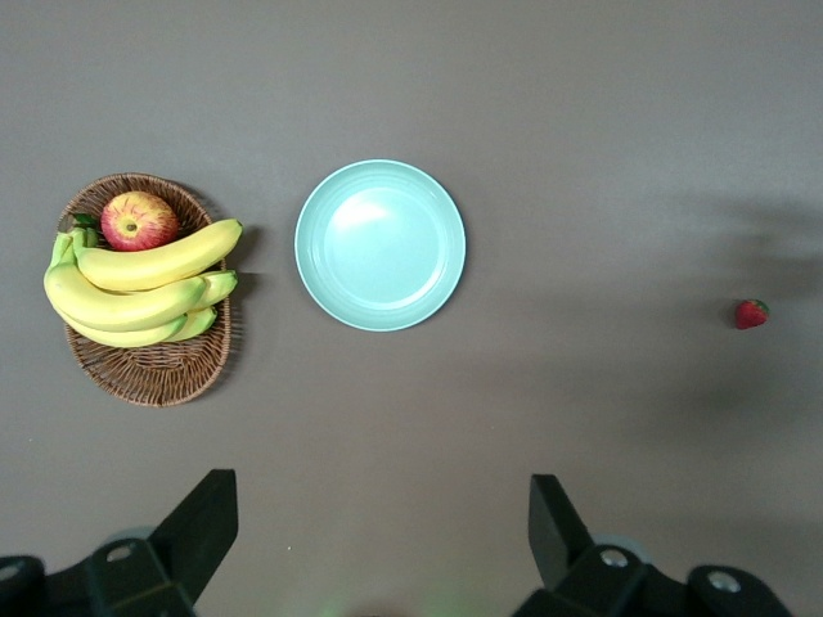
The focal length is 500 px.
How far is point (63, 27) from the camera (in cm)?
56.8
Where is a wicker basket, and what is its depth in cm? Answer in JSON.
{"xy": [163, 373], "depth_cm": 62.7}
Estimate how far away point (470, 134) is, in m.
0.578
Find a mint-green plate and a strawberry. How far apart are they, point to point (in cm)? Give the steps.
Mint-green plate: pixel (381, 237), depth: about 59.4 cm
Strawberry: pixel (752, 311), depth: about 57.7 cm
Offset across the image: about 44.4 cm
Depth offset = 59.4 - 57.7 = 1.7 cm
Distance = sqrt(offset across the image^2 + depth offset^2) = sqrt(44.4^2 + 1.7^2) = 44.4 cm
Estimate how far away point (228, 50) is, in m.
0.568
